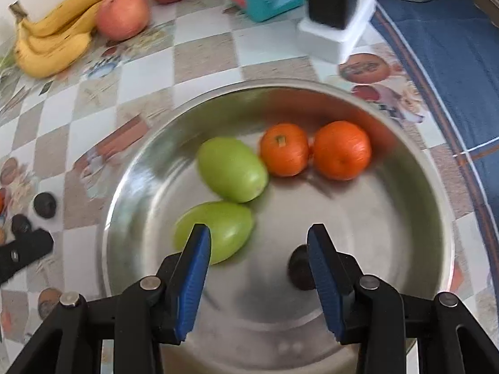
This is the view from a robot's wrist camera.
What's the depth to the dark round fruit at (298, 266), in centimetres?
15.4 cm

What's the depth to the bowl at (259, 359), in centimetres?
14.8 cm

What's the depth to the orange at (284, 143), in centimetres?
17.9 cm

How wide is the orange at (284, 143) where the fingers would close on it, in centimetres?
3.3 cm

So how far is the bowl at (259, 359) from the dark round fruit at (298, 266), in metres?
0.073 m

